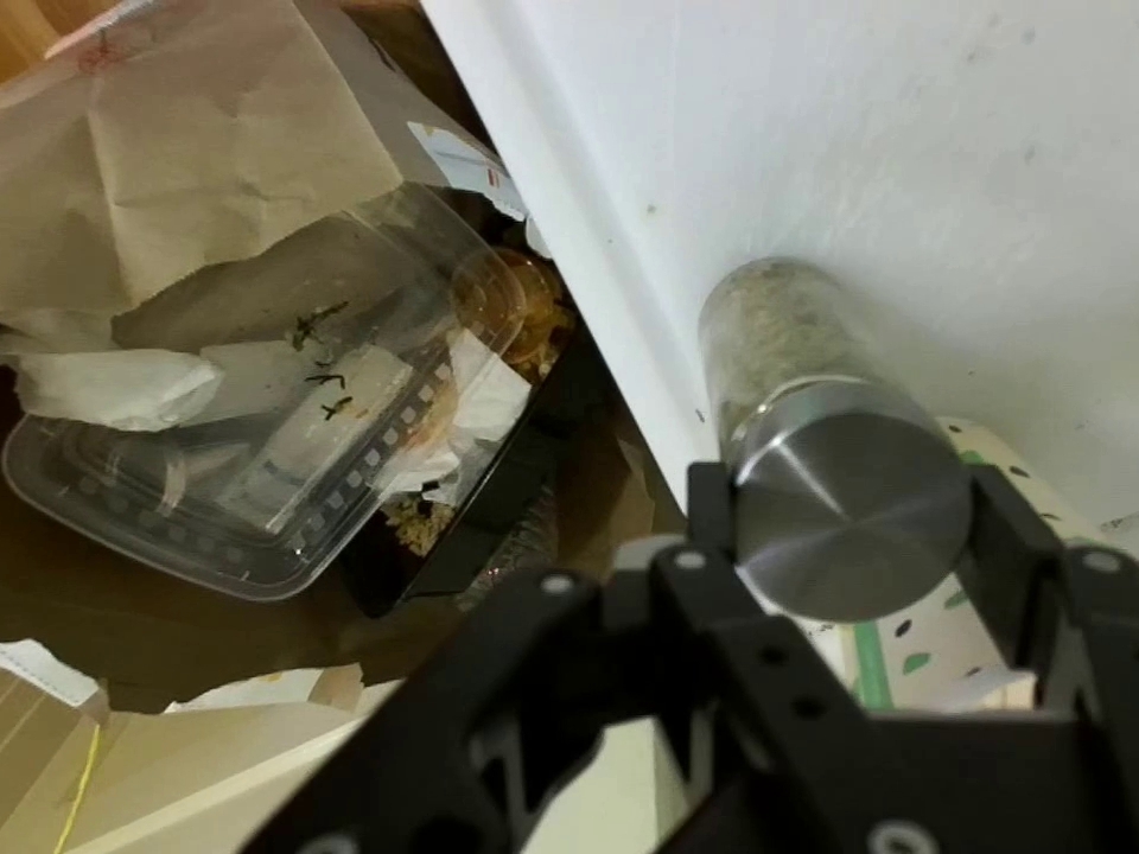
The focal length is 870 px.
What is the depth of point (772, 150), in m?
0.220
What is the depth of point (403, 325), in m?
0.475
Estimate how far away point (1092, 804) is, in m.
0.084
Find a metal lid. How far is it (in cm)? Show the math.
Position in the image: (856, 508)
Edge pixels: (853, 382), (853, 620)
Span in pixels = 620 - 382 = 238 px
True span ≈ 4.3 cm
Depth = focal length × true span / span in pixels = 870 × 4.3 / 238 = 15.7 cm
